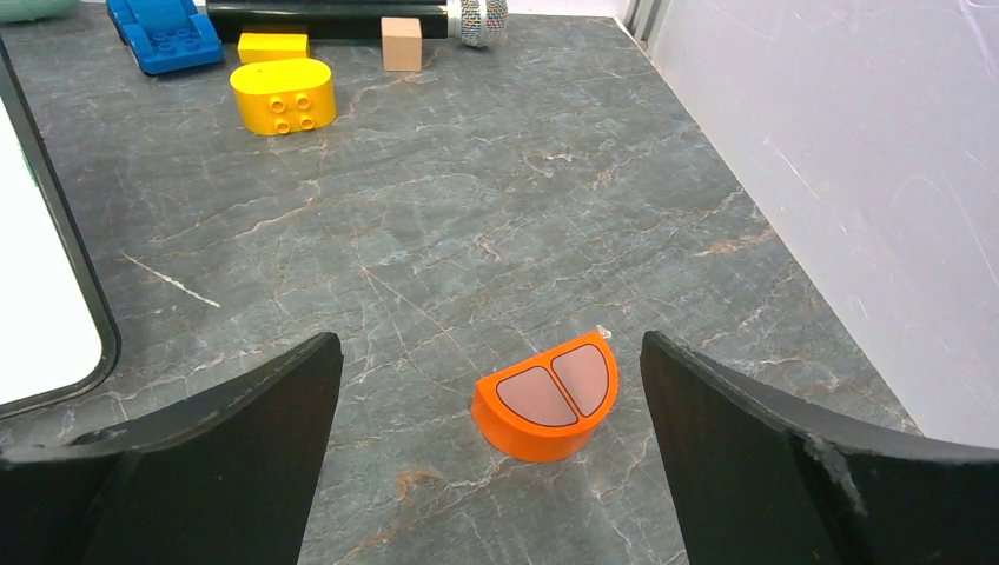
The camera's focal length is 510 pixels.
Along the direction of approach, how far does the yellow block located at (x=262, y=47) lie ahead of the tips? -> About 305 millimetres.
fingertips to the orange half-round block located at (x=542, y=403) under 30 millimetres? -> No
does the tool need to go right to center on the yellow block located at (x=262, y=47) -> No
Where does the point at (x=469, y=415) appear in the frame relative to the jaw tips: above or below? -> Below.
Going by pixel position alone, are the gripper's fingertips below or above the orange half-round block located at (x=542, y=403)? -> Above.
